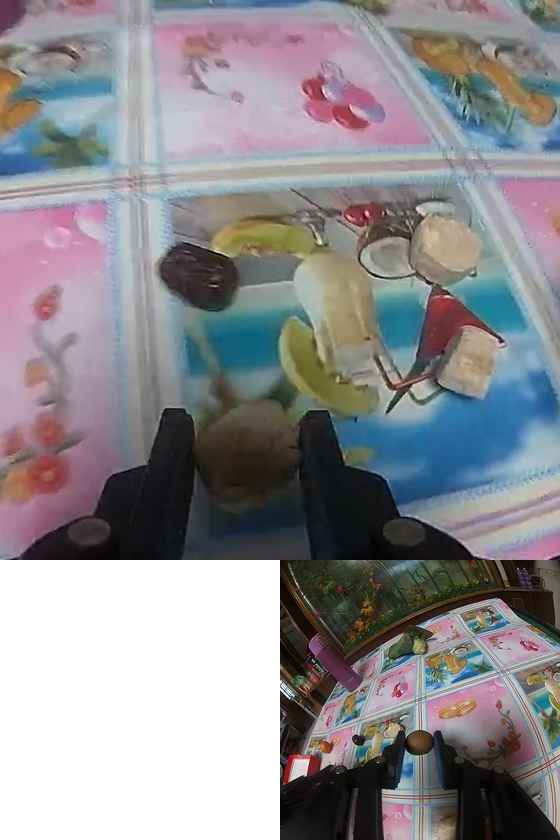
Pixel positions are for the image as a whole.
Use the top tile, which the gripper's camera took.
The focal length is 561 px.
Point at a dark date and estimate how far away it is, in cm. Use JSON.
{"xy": [197, 278], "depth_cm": 17.3}
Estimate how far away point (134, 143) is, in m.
0.231
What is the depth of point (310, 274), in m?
0.193
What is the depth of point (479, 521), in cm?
14.2
